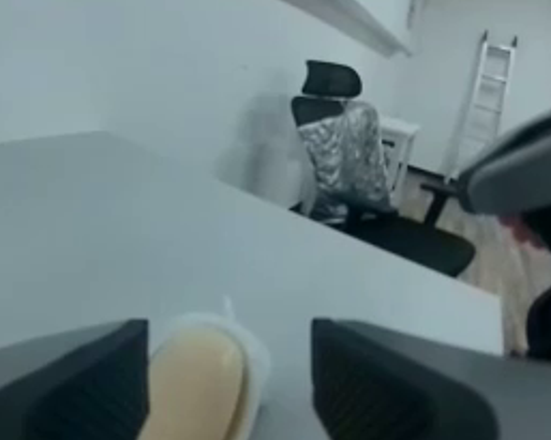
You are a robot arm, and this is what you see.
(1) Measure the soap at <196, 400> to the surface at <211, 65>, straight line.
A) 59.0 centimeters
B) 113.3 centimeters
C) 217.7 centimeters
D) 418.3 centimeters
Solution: B)
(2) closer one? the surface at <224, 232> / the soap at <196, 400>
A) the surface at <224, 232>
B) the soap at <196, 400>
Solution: B)
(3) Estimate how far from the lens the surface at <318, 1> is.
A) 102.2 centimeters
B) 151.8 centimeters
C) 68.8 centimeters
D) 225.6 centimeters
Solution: B)
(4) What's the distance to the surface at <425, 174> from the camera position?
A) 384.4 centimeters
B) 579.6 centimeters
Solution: A)
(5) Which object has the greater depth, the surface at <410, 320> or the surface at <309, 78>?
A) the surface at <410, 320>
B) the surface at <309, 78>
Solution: B)
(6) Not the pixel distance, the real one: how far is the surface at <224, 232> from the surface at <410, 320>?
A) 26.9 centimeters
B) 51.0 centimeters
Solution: A)
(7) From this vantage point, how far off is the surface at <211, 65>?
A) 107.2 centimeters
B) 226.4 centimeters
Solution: A)
